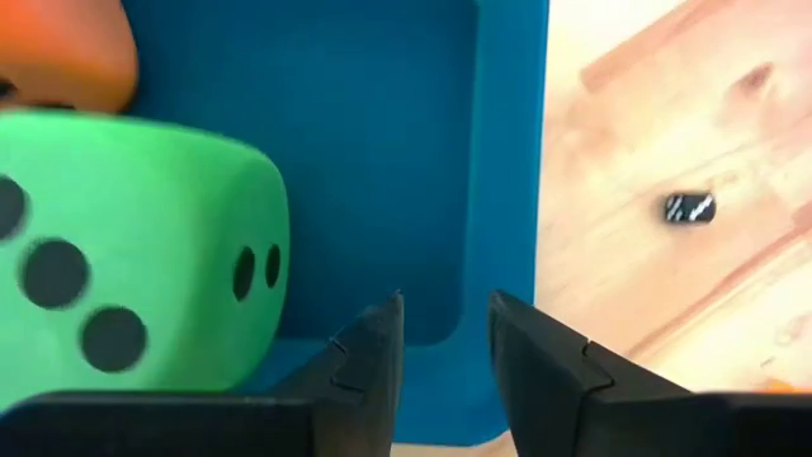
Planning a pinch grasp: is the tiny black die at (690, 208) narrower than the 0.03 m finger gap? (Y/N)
Y
